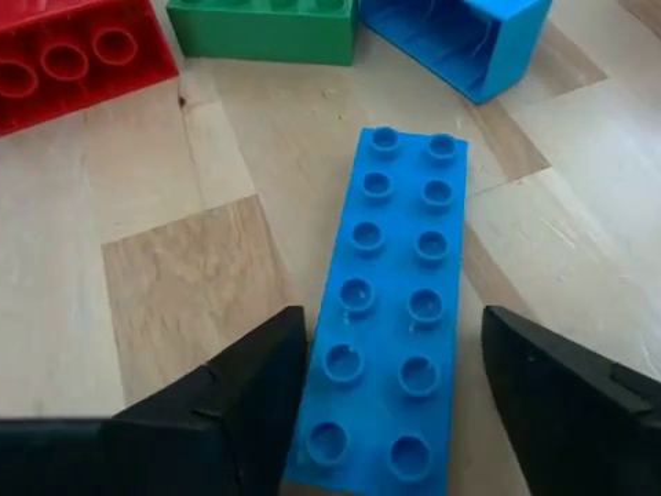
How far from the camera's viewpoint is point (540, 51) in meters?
0.156

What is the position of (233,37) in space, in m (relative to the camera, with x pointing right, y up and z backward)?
(-0.034, 0.073, -0.157)

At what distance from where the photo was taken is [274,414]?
7.9cm

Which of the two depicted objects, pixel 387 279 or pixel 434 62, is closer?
pixel 387 279

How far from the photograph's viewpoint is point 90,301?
4.67 inches

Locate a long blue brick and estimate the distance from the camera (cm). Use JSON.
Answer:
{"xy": [394, 303], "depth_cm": 10.0}

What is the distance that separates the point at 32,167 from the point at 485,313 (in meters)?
0.140

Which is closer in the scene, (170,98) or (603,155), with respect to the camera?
(603,155)

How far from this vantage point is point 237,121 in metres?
0.147

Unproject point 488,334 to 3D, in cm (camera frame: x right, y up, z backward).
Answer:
(3.6, -1.9, -9.9)

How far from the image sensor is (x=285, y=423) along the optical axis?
0.285ft

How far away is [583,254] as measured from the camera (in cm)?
11.5

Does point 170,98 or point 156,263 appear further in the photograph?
point 170,98

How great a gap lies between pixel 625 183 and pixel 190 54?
0.497ft

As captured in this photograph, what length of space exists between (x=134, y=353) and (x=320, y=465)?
0.181 feet

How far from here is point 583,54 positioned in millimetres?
153

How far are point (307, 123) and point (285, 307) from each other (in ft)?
0.210

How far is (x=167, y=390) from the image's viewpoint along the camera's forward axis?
0.218ft
